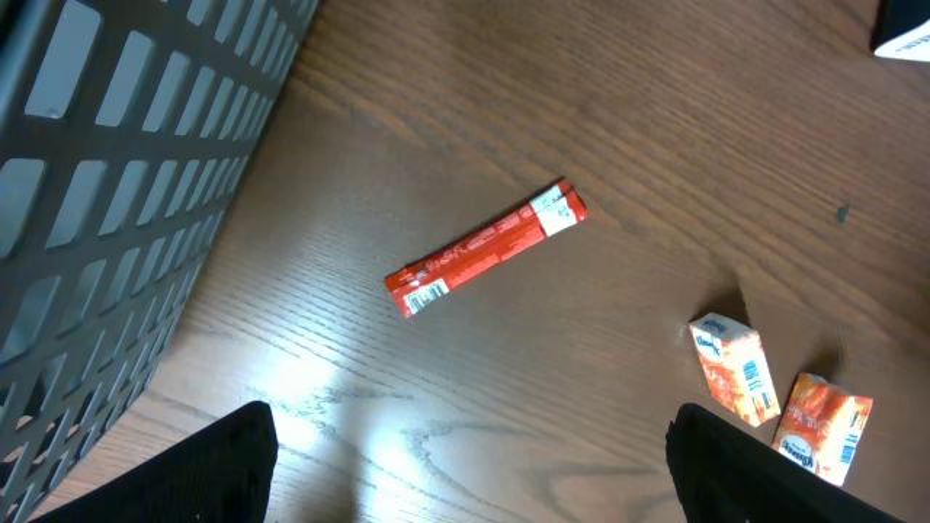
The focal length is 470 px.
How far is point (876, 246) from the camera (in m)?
0.396
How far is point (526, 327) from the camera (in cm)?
37.5
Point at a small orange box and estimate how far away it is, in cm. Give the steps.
Location: (728, 342)
Endpoints: (719, 314), (753, 426)
Size in the image = √((753 − 719)² + (426 − 314)²) = 117 px
Actual size ≈ 8.7 cm
Distance = focal length × actual size ÷ size in the image = 470 × 8.7 ÷ 117 = 34.9 cm
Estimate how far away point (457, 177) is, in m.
0.349
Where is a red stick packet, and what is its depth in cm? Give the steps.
Location: (554, 211)
Endpoints: (394, 299), (577, 197)
Size in the image = √((577 − 394)² + (299 − 197)²) = 210 px
Actual size ≈ 15.6 cm
Distance = focal length × actual size ÷ size in the image = 470 × 15.6 ÷ 210 = 34.9 cm
